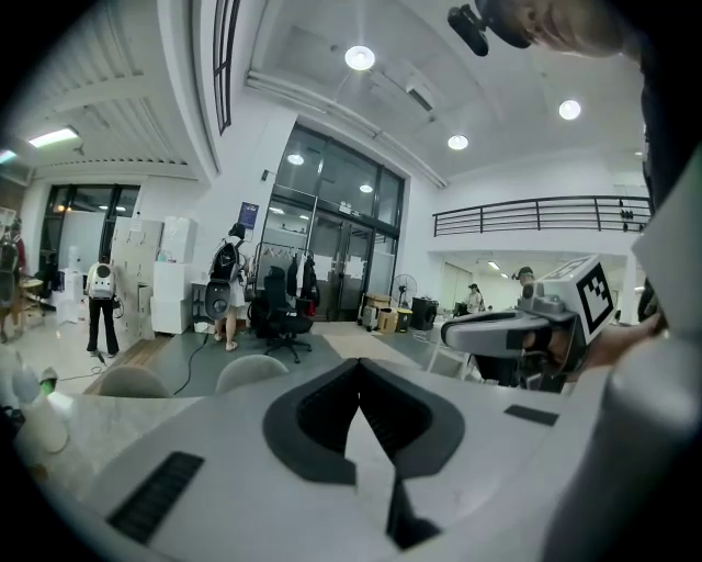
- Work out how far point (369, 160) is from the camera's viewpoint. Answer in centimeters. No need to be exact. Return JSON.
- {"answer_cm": 405}
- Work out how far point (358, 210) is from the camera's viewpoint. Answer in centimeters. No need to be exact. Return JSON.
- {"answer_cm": 399}
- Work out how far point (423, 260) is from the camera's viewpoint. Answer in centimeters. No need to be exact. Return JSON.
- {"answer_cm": 469}
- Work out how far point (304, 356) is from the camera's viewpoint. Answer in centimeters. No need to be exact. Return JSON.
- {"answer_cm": 207}
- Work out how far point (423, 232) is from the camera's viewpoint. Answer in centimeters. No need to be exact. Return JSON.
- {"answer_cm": 468}
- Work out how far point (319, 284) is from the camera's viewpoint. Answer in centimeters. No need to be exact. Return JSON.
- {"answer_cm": 355}
